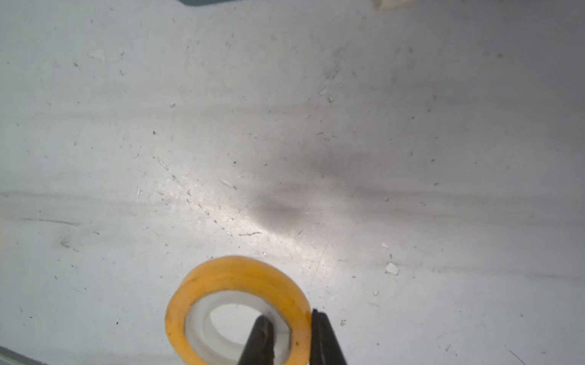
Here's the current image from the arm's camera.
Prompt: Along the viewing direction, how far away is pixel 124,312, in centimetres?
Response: 18 centimetres.

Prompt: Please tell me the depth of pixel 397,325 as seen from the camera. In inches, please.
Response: 7 inches.

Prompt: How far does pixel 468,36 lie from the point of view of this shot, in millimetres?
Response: 124 millimetres.

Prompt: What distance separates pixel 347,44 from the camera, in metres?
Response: 0.13 metres.

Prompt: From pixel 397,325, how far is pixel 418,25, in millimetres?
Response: 164 millimetres.

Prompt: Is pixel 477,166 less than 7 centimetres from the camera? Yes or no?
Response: No.

